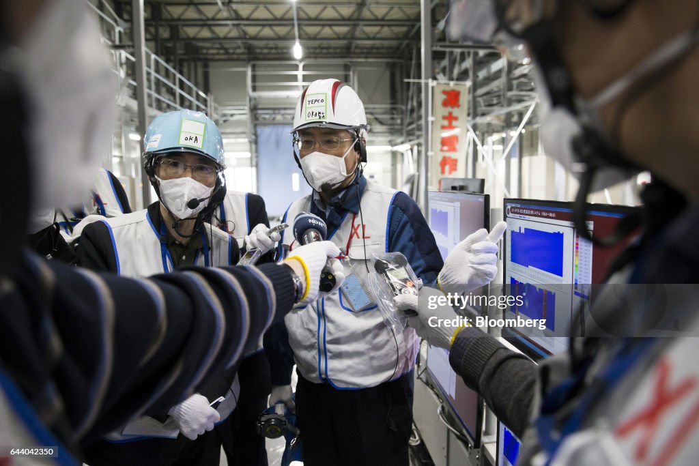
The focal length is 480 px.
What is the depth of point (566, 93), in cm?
54.7
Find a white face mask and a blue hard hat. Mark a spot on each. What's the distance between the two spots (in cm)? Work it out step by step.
White face mask: pixel (564, 137), depth: about 58.5 cm
Blue hard hat: pixel (183, 136), depth: about 138.0 cm
Offset in the image plane: about 75.1 cm
Depth offset = 138.0 - 58.5 = 79.5 cm
Straight-line distance = sqrt(offset in the image plane^2 + depth offset^2) = sqrt(75.1^2 + 79.5^2) = 109.4 cm
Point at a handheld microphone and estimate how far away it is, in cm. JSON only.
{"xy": [314, 235], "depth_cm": 122.7}
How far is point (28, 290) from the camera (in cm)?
53.6
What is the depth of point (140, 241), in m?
1.331
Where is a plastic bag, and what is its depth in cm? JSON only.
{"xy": [392, 286], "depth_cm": 121.4}
